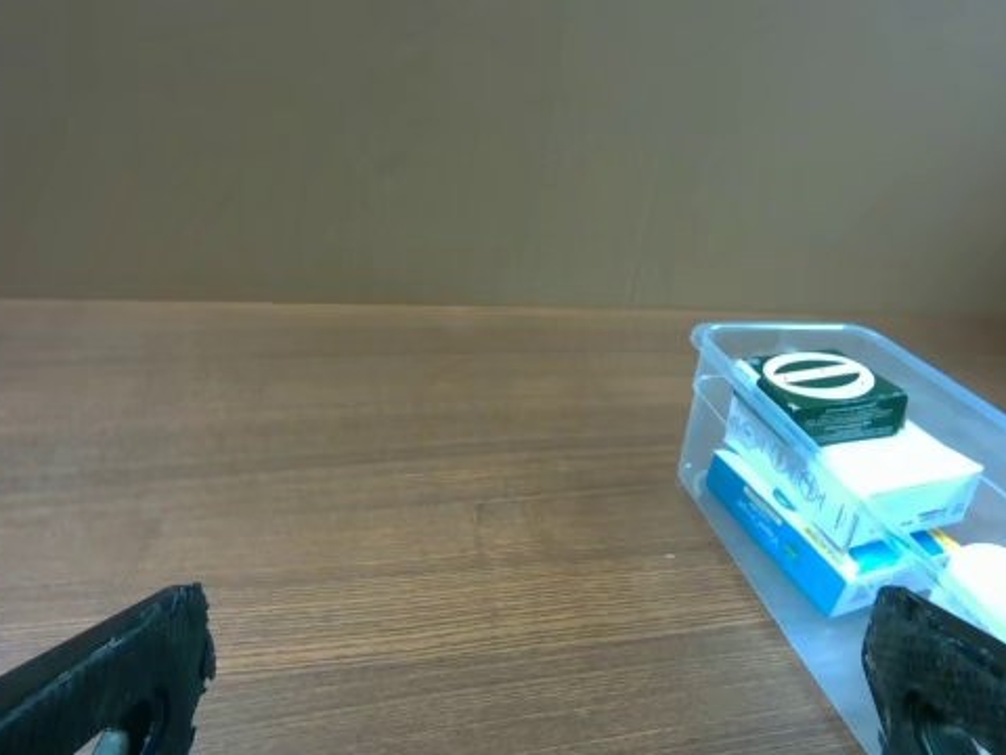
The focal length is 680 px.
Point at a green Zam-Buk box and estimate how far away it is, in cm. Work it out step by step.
Pixel: (845, 405)
Endpoints: (775, 400), (902, 391)
Span in pixels = √((902 − 775)² + (400 − 391)²) = 127 px
Actual span ≈ 6.7 cm
Depth = focal length × actual span ÷ span in pixels = 680 × 6.7 ÷ 127 = 35.9 cm
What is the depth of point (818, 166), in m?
0.64
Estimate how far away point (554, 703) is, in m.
0.28
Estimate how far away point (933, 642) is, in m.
0.08
